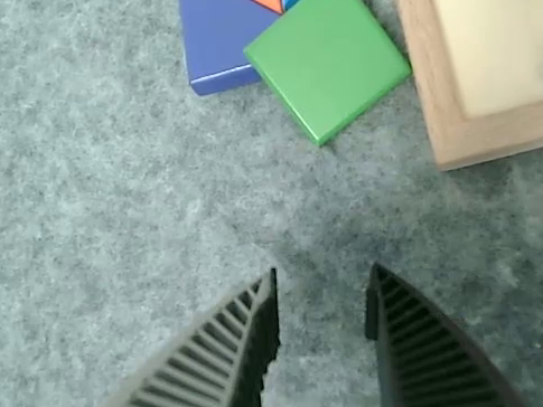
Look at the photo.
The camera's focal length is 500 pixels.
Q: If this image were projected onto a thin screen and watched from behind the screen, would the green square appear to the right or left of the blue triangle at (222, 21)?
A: left
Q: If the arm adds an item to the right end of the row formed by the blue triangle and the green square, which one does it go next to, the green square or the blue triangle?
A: the green square
